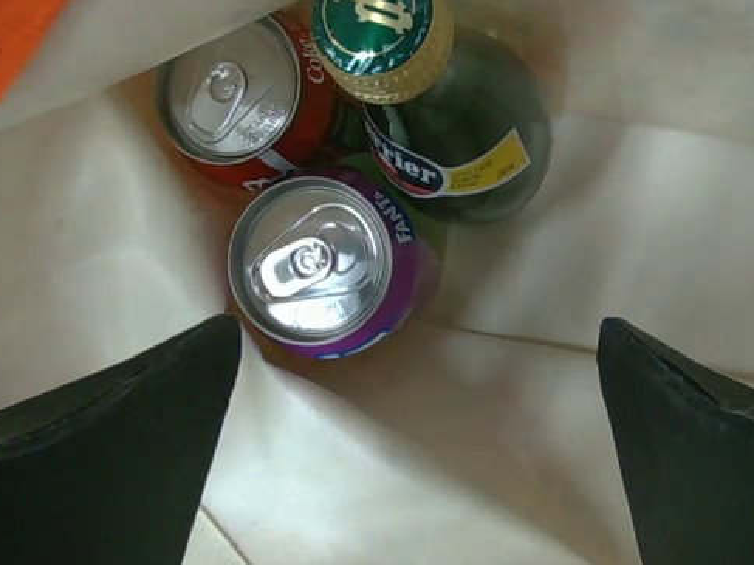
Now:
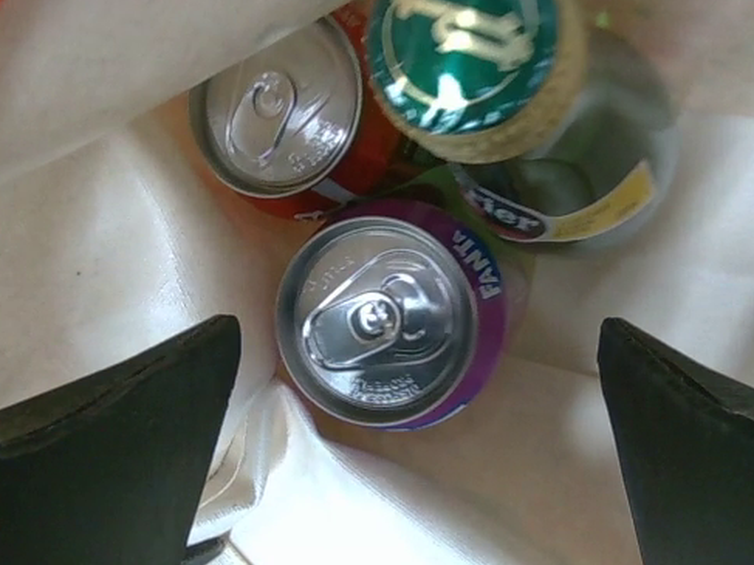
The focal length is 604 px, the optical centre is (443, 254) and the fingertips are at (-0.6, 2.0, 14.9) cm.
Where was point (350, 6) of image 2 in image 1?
[290, 11]
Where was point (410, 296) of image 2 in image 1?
[340, 241]
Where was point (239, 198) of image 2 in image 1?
[194, 168]
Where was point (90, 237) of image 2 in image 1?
[72, 190]
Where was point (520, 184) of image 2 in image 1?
[419, 135]
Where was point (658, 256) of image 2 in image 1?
[546, 234]
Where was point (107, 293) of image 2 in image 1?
[84, 239]
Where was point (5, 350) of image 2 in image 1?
out of view
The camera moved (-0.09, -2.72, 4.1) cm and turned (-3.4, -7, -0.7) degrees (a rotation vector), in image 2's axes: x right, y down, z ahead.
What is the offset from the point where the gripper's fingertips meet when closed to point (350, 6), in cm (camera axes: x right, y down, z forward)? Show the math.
Match in image 1: (290, 11)
Lens distortion: small
Without the rotation = (290, 11) rotated by (3.4, 7, 0.7) degrees = (367, -27)
Disparity in y = -27 - 6 = -33 px
Pixels from centre = -27 - 254 = -281 px
Depth = (focal length × move down - pixels from centre × move ahead) / disparity = (604 × (-2.72) - (-281) × 4.1) / (-33) = (-1642.88 - (-1152.1)) / (-33) = -490.78 / (-33) = 14.9 cm
Right of the camera = (x - centre x) × depth / focal length = (350 - 443) × 14.9 / 604 = -2.3 cm
Down from the camera = (y - centre y) × depth / focal length = (6 - 254) × 14.9 / 604 = -6.1 cm
Offset = (right, down, depth) - fingertips = (-2.3, -6.1, 14.9) - (-0.6, 2.0, 14.9) = (-1.7, -8.1, 0.0) cm
Between the fingers? no
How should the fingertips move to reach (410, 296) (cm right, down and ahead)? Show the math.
Match in image 1: (340, 241)
Lens distortion: small
Without the rotation = (340, 241) rotated by (3.4, 7, 0.7) degrees = (415, 205)
Disparity in y = 205 - 296 = -91 px
Pixels from centre = 205 - 254 = -49 px
Depth = (focal length × move down - pixels from centre × move ahead) / disparity = (604 × (-2.72) - (-49) × 4.1) / (-91) = (-1642.88 - (-200.9)) / (-91) = -1441.98 / (-91) = 15.8 cm
Right of the camera = (x - centre x) × depth / focal length = (410 - 443) × 15.8 / 604 = -0.9 cm
Down from the camera = (y - centre y) × depth / focal length = (296 - 254) × 15.8 / 604 = 1.1 cm
Offset = (right, down, depth) - fingertips = (-0.9, 1.1, 15.8) - (-0.6, 2.0, 14.9) = (-0.3, -0.9, 0.9) cm
Between the fingers? maybe
